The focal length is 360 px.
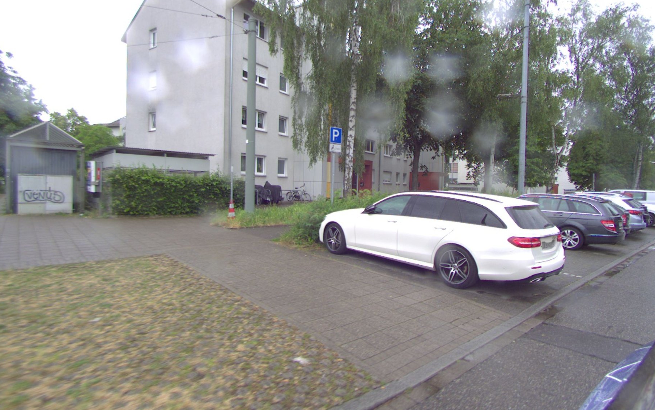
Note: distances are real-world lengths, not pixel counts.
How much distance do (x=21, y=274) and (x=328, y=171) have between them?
63.7 ft

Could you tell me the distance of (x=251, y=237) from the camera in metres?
9.18

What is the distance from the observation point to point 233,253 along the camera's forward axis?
7261mm

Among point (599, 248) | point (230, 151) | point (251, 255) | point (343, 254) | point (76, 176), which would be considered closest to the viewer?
point (251, 255)

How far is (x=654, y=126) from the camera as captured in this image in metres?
29.2

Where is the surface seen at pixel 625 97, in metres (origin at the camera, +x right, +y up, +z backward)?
(22.63, 7.85, -27.03)

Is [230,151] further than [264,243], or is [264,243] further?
[230,151]

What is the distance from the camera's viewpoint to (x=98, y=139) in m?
55.1

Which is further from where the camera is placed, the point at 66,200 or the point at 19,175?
the point at 66,200

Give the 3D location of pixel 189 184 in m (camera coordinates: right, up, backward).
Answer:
(-5.28, 0.75, -13.72)

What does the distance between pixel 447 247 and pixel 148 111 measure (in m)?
23.9

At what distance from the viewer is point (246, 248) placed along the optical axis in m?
7.84

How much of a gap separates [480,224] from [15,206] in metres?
15.2

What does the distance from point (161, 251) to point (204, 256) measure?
105 cm

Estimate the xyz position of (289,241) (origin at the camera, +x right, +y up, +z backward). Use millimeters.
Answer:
(-908, -847, -8690)

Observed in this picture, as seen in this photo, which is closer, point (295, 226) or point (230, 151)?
point (295, 226)

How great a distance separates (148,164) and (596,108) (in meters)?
33.7

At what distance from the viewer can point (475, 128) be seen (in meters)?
24.4

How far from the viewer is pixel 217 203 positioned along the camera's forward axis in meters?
14.5

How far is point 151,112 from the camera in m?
24.0

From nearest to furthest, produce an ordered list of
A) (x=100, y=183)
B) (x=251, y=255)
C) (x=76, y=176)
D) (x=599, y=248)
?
(x=251, y=255), (x=599, y=248), (x=100, y=183), (x=76, y=176)

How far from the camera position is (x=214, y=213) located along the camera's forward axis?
1220 cm

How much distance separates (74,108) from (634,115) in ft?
282
